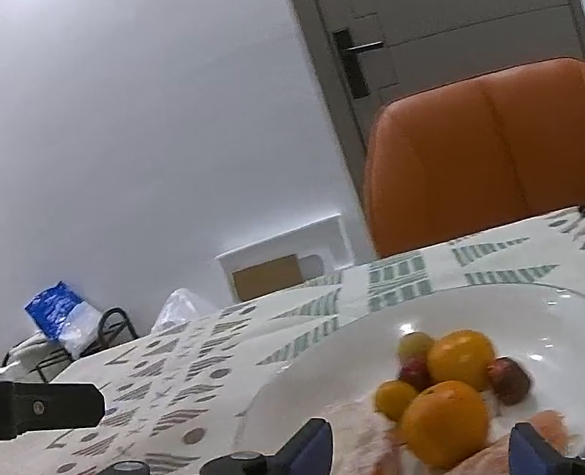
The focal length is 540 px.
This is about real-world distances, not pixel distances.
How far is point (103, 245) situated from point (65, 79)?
25.17 inches

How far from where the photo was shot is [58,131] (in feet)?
6.21

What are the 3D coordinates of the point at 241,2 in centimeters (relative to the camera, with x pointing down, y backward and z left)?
(-76.6, -165.3, 19.8)

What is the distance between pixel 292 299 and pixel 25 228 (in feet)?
6.08

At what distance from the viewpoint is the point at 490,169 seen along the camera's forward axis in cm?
75.9

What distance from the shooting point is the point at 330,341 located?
0.34 metres

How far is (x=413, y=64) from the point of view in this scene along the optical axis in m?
1.60

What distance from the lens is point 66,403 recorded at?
200mm

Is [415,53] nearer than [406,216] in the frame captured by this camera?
No

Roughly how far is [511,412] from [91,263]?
1985 mm

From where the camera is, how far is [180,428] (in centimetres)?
37.0

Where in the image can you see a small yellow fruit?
(396,398)

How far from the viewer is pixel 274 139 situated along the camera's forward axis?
1.76 m

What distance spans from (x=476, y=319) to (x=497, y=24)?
1495mm

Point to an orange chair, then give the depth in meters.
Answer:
(518,151), 0.758 meters

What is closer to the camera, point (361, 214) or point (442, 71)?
point (442, 71)

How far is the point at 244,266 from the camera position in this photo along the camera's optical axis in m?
1.85

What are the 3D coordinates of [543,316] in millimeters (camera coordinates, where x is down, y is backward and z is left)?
(43, -278, -140)

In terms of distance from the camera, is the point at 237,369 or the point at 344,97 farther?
the point at 344,97
